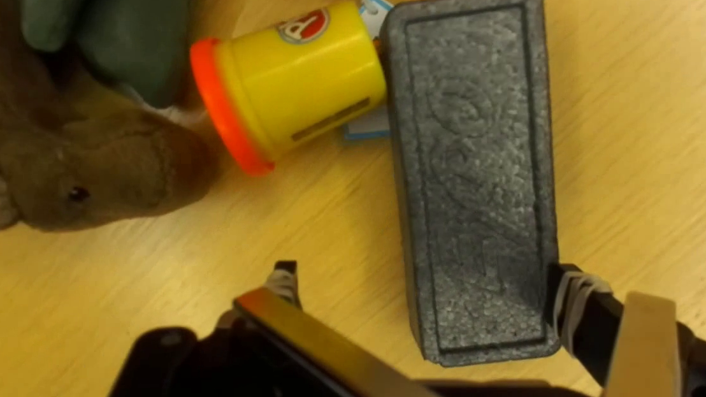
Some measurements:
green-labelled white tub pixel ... not visible
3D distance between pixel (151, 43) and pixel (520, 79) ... 131 millimetres
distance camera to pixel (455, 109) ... 153 millimetres
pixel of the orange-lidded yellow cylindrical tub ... (312, 79)
